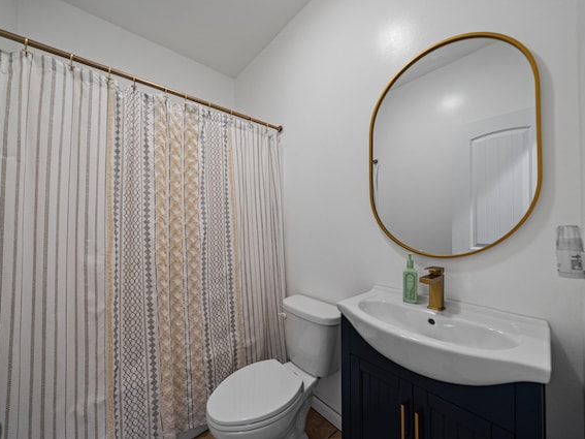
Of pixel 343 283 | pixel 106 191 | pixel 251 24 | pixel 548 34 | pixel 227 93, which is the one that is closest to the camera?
pixel 548 34

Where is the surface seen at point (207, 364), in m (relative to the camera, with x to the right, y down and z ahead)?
(-0.50, 0.84, 1.43)

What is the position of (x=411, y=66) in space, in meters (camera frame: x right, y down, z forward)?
(0.52, -0.68, 1.11)

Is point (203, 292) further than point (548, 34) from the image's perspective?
Yes

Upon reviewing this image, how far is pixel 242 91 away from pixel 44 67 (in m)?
1.41

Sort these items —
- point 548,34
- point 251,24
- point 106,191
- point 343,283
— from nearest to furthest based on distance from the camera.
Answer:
point 548,34, point 106,191, point 343,283, point 251,24

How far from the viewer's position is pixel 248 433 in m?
0.99

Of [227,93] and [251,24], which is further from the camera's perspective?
[227,93]

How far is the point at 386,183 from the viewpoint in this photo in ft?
3.99

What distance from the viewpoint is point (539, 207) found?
33.1 inches

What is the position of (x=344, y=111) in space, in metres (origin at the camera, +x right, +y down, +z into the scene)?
(0.28, -0.60, 1.38)

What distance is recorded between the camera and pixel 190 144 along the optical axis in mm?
1408

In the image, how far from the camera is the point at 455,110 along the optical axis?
1019 millimetres

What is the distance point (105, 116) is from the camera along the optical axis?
114 centimetres

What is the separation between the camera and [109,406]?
1102 mm

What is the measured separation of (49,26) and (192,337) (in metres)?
1.99

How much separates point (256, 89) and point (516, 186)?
1.83m

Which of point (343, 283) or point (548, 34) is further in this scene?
point (343, 283)

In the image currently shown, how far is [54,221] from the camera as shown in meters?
1.01

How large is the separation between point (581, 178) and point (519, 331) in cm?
49

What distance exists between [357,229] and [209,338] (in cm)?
106

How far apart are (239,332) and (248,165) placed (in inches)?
42.7

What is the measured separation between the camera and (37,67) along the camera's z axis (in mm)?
986
